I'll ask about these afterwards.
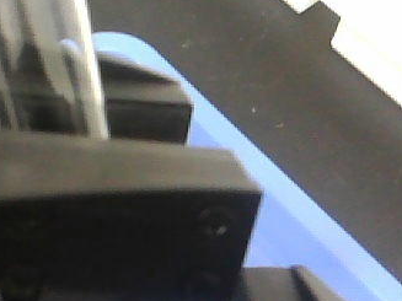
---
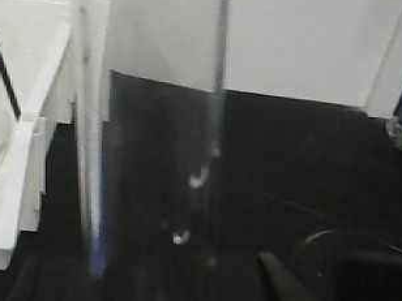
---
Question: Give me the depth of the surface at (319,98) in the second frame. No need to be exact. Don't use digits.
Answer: Sixty-seven centimetres.

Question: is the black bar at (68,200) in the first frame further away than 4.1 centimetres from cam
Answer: Yes.

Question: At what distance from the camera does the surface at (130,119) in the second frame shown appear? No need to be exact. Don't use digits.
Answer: Eight centimetres.

